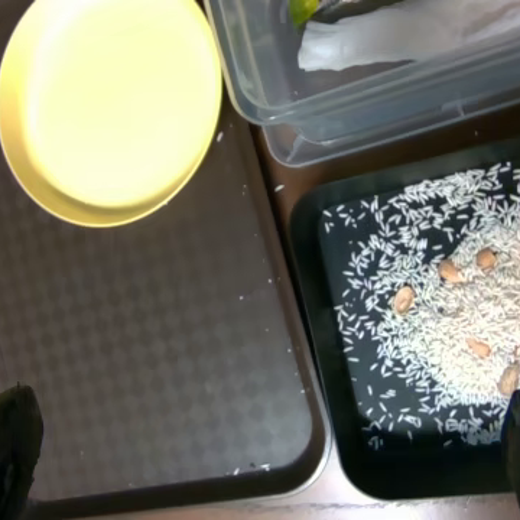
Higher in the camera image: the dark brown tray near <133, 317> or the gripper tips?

The dark brown tray near <133, 317>.

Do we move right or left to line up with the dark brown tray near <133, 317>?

Left.

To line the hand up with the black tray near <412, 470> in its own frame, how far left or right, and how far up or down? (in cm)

9.1 cm to the right, 17.3 cm down.

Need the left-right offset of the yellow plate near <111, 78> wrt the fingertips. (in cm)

11.7 cm to the left.

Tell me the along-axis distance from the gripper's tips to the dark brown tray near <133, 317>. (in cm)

22.9 cm.

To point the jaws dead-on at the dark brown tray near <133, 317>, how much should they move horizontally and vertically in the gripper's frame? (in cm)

10.1 cm to the left, 11.5 cm down.

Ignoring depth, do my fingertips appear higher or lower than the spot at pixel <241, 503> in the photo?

Higher.

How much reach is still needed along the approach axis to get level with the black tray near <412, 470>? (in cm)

14.1 cm.

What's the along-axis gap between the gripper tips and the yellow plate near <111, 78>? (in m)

0.299 m.

